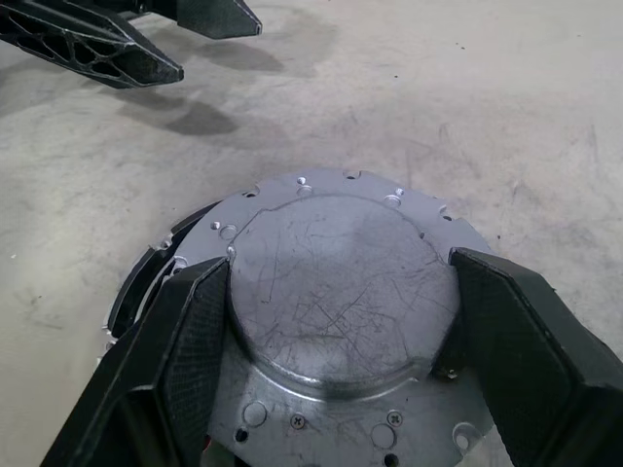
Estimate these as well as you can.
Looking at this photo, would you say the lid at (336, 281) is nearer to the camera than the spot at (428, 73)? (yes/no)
Yes
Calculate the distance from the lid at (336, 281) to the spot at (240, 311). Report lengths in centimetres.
2.4 centimetres
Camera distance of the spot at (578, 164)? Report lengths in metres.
0.169 metres
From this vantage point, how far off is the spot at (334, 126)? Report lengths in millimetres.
195 millimetres
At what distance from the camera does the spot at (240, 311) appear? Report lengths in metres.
0.089 metres
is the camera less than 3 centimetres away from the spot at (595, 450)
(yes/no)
No
